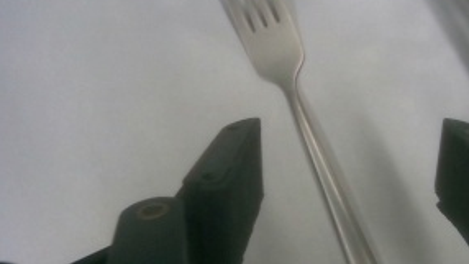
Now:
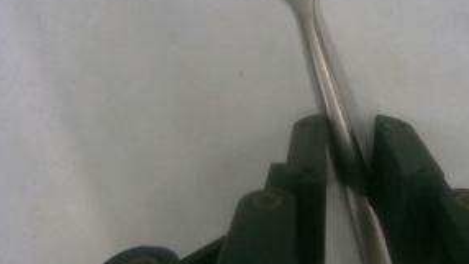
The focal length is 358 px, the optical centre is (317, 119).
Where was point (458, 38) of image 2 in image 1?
[400, 96]
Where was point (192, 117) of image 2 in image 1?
hidden
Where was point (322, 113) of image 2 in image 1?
[309, 160]
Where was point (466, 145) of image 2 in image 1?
[418, 172]
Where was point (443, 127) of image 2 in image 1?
[399, 161]
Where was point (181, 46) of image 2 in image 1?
[205, 123]
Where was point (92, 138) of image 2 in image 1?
[143, 196]
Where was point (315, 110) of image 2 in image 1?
[304, 158]
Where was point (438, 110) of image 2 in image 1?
[394, 149]
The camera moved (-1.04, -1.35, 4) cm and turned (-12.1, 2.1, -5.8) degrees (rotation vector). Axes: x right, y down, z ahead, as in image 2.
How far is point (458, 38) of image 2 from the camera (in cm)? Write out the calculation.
In image 1: (400, 96)
Lens distortion: small
With the camera's turn undone = (400, 96) rotated by (12.1, -2.1, 5.8) degrees = (395, 27)
Parallax in x = 395 - 458 = -63 px
Pixels from centre = 395 - 317 = 78 px
Depth = (focal length * move right - pixels from centre * move ahead) / parallax = (358 * (-1.04) - 78 * 4) / (-63) = (-372.32 - 312) / (-63) = -684.32 / (-63) = 10.9 cm
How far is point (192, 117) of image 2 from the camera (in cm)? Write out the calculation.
In image 1: hidden, so can't triangulate
Estimated depth ≈ 11.1 cm
